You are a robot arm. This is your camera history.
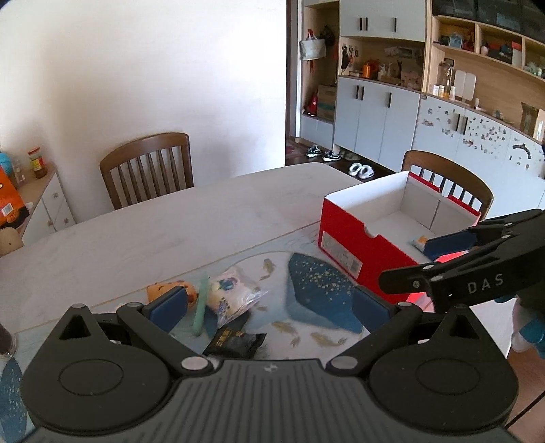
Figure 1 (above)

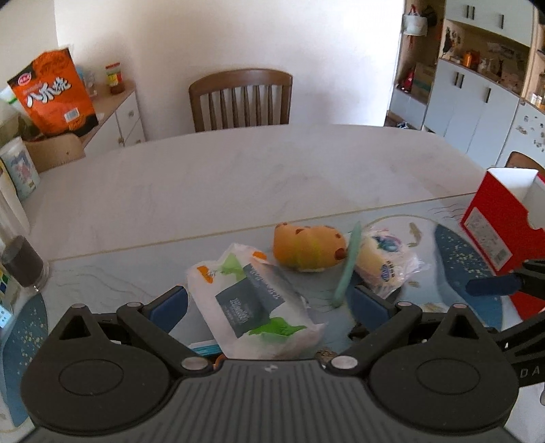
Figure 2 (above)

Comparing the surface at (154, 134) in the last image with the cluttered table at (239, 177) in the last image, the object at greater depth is the surface at (154, 134) in the last image.
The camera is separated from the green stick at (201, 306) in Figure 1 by 345 mm.
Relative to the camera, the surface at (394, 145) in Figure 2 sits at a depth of 518 mm.
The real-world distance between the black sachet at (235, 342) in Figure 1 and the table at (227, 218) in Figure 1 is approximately 320 mm.
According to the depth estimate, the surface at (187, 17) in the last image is 739 mm from the camera.
